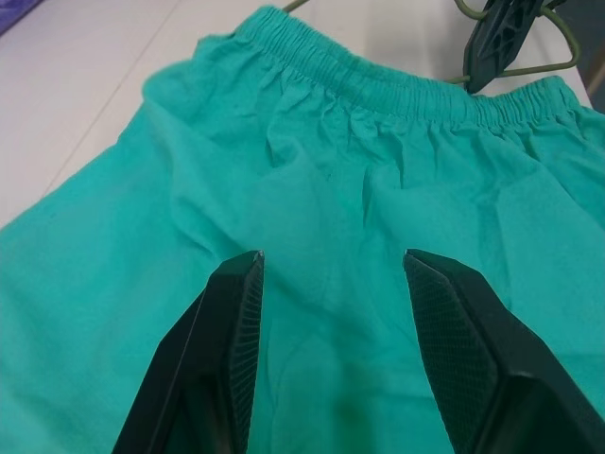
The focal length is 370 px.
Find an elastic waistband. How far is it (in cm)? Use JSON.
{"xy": [374, 87], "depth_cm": 22.7}
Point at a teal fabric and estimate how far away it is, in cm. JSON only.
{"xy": [293, 148], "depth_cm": 21.1}
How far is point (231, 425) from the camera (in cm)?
6.5
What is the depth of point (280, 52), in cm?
22.8
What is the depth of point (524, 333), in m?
0.064
